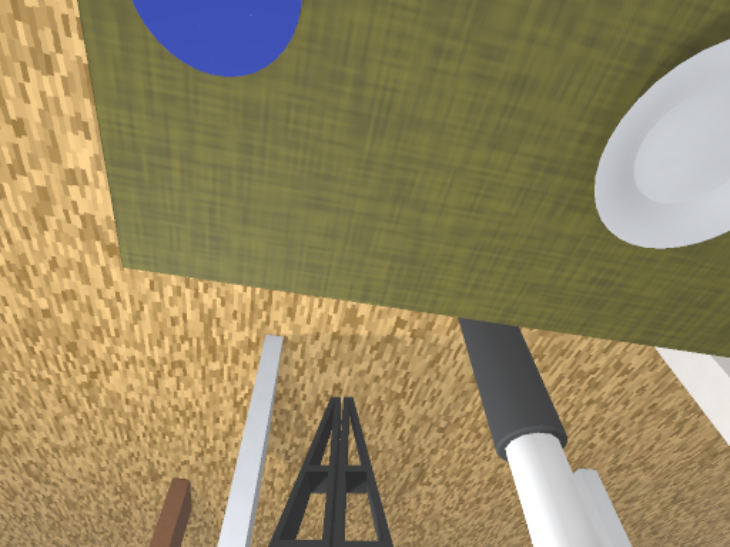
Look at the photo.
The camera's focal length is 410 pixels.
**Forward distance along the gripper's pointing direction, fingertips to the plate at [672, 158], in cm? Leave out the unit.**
21.8

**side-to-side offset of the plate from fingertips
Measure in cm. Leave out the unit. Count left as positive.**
-23.5

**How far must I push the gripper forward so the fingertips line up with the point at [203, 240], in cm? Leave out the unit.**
20.8

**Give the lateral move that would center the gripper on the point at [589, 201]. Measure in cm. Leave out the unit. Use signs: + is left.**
-18.6

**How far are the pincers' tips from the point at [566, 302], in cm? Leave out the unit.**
33.4

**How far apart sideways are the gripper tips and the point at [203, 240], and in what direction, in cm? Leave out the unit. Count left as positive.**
+13.1

